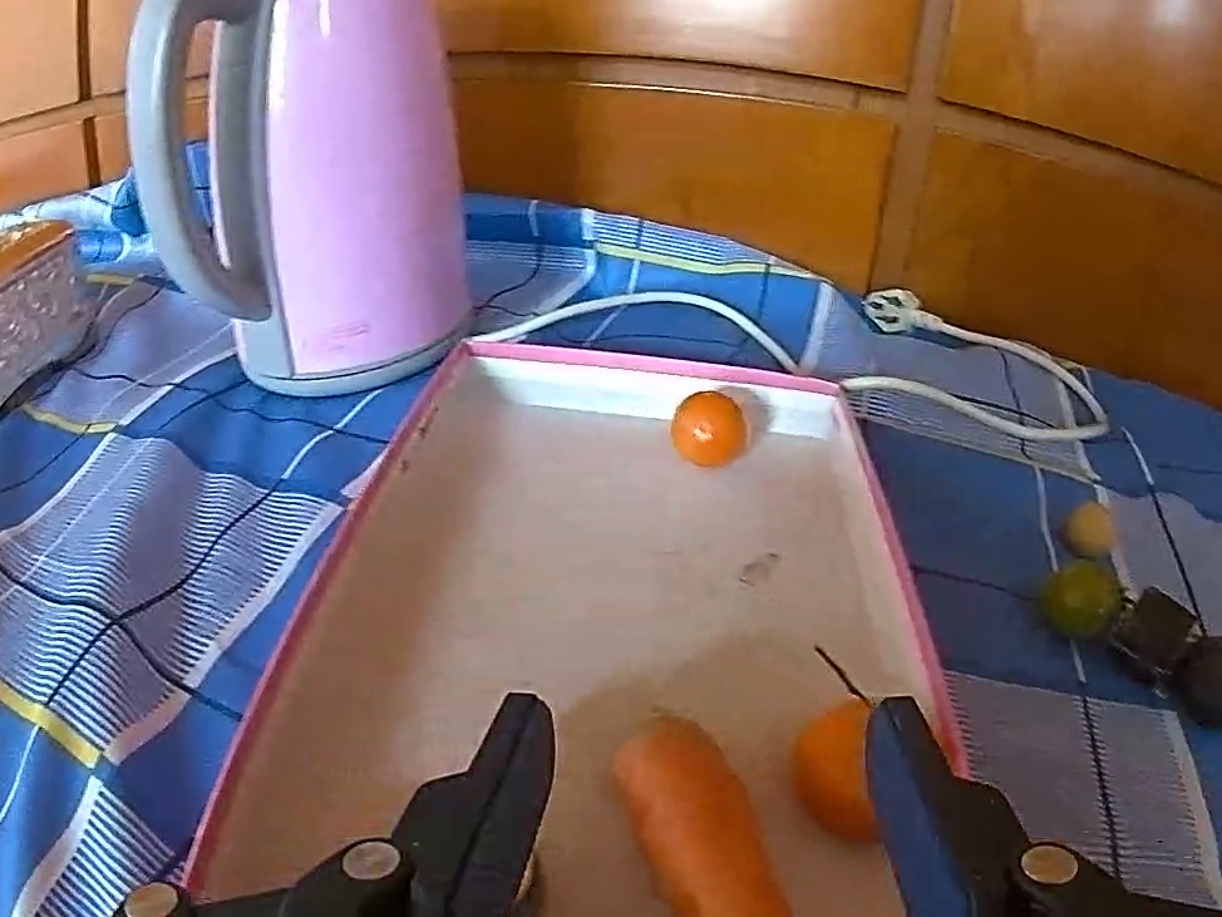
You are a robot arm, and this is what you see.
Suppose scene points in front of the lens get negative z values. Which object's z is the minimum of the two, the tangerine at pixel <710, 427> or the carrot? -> the tangerine
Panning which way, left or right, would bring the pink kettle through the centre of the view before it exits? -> left
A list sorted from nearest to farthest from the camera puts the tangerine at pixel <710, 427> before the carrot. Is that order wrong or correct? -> wrong
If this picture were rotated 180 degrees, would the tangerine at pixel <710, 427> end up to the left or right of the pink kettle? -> left
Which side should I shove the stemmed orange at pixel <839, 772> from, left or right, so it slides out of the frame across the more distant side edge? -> right
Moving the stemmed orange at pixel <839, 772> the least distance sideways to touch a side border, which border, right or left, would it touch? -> right
